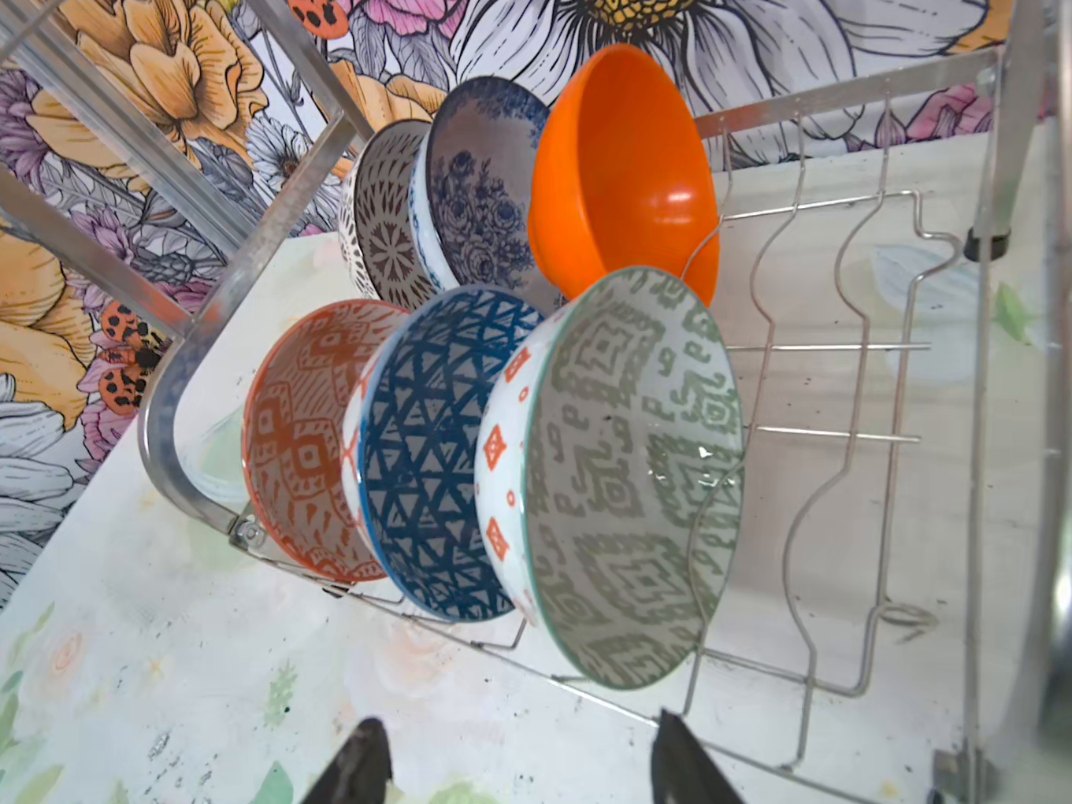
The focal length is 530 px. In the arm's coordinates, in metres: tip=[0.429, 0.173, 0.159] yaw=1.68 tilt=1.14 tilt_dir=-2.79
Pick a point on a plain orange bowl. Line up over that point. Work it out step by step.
Plain orange bowl: at (621, 172)
Where the gripper would land: (691, 793)
Error right in the image: about 0.032 m (measured in the arm's xy plane; from this camera angle, the point appears left of the landing spot)
Error up in the image: about 0.231 m
Image right, in the arm's axes = (cos(yaw), sin(yaw)) = (cos(1.68), sin(1.68)) = (-0.109, 0.994)
Image up, in the arm's axes = (-sin(yaw), cos(yaw)) = (-0.994, -0.109)
Move = error right * image right + error up * image up = 0.032 * (-0.109, 0.994) + 0.231 * (-0.994, -0.109) = (-0.233, 0.007) m
Target = tip + move = (0.429, 0.173) + (-0.233, 0.007) = (0.196, 0.180) m
Distance to move = sqrt((-0.233)^2 + 0.007^2) = 0.233 m
Already lined up (within 0.02 m)? 0.233 >= 0.02, so no
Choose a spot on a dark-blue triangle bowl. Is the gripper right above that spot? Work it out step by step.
Dark-blue triangle bowl: at (432, 449)
Where the gripper would land: (691, 793)
Error right in the image: about -0.041 m
Error up in the image: about 0.086 m
Image right, in the arm's axes = (cos(yaw), sin(yaw)) = (cos(1.68), sin(1.68)) = (-0.109, 0.994)
Image up, in the arm's axes = (-sin(yaw), cos(yaw)) = (-0.994, -0.109)
Move = error right * image right + error up * image up = -0.041 * (-0.109, 0.994) + 0.086 * (-0.994, -0.109) = (-0.081, -0.050) m
Target = tip + move = (0.429, 0.173) + (-0.081, -0.050) = (0.348, 0.123) m
Distance to move = sqrt((-0.081)^2 + (-0.050)^2) = 0.095 m
Lined up (within 0.02 m)? 0.095 >= 0.02, so no
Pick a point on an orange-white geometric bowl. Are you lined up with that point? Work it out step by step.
Orange-white geometric bowl: at (302, 433)
Where the gripper would land: (691, 793)
Error right in the image: about -0.138 m
Error up in the image: about 0.139 m
Image right, in the arm's axes = (cos(yaw), sin(yaw)) = (cos(1.68), sin(1.68)) = (-0.109, 0.994)
Image up, in the arm's axes = (-sin(yaw), cos(yaw)) = (-0.994, -0.109)
Move = error right * image right + error up * image up = -0.138 * (-0.109, 0.994) + 0.139 * (-0.994, -0.109) = (-0.123, -0.152) m
Target = tip + move = (0.429, 0.173) + (-0.123, -0.152) = (0.306, 0.021) m
Distance to move = sqrt((-0.123)^2 + (-0.152)^2) = 0.196 m
Lined up (within 0.02 m)? 0.196 >= 0.02, so no
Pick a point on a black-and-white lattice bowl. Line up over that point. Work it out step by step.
Black-and-white lattice bowl: at (386, 213)
Where the gripper would land: (691, 793)
Error right in the image: about -0.080 m
Error up in the image: about 0.232 m
Image right, in the arm's axes = (cos(yaw), sin(yaw)) = (cos(1.68), sin(1.68)) = (-0.109, 0.994)
Image up, in the arm's axes = (-sin(yaw), cos(yaw)) = (-0.994, -0.109)
Move = error right * image right + error up * image up = -0.080 * (-0.109, 0.994) + 0.232 * (-0.994, -0.109) = (-0.222, -0.105) m
Target = tip + move = (0.429, 0.173) + (-0.222, -0.105) = (0.207, 0.068) m
Distance to move = sqrt((-0.222)^2 + (-0.105)^2) = 0.246 m
Already lined up (within 0.02 m)? 0.246 >= 0.02, so no
